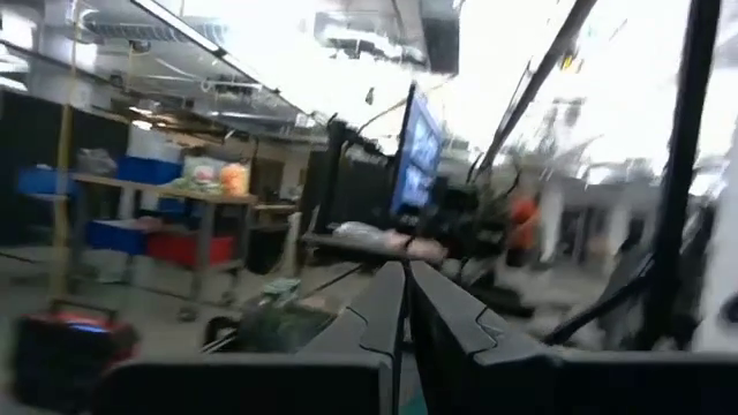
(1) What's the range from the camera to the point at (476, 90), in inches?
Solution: 156.7 inches
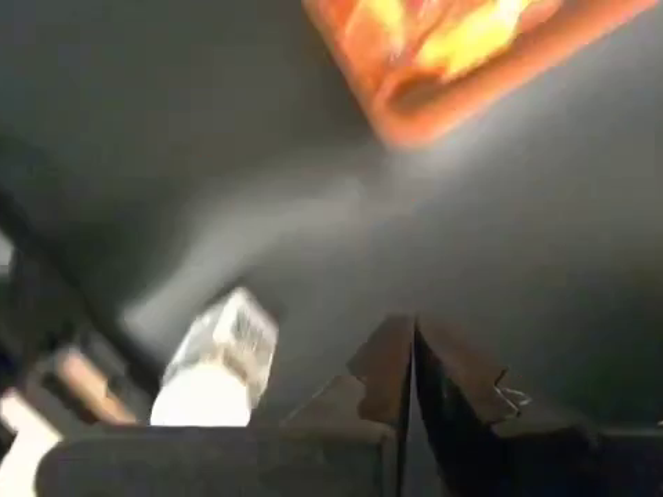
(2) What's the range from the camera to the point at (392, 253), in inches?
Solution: 12.2 inches
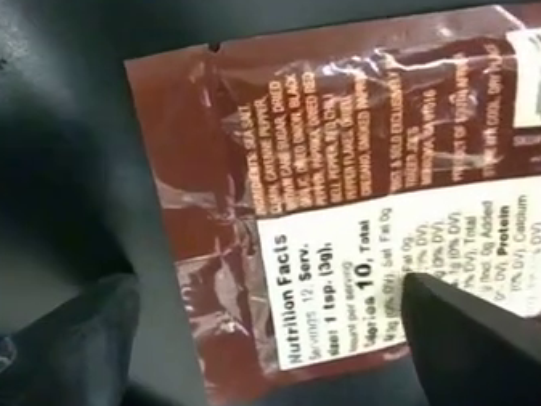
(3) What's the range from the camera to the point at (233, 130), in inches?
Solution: 3.8 inches
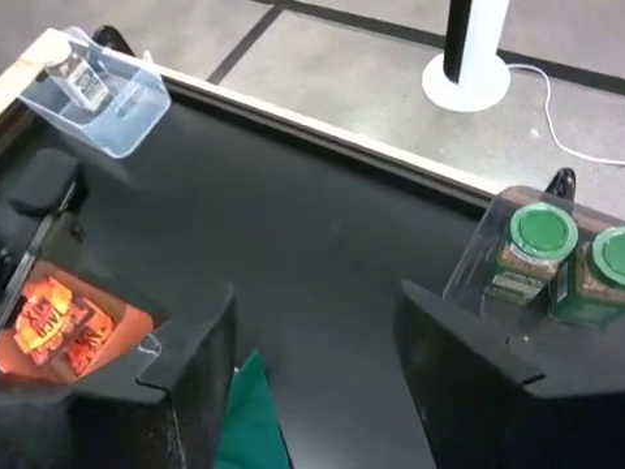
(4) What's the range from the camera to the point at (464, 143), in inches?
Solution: 58.2 inches
